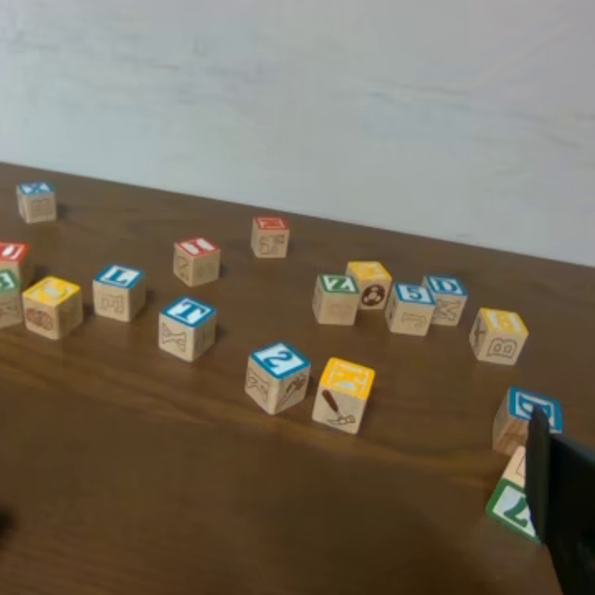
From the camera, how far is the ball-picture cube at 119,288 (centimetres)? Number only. 39.3
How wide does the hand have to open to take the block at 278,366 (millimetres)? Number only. 44
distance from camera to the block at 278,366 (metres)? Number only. 0.337
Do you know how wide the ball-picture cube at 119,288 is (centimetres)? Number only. 3.8
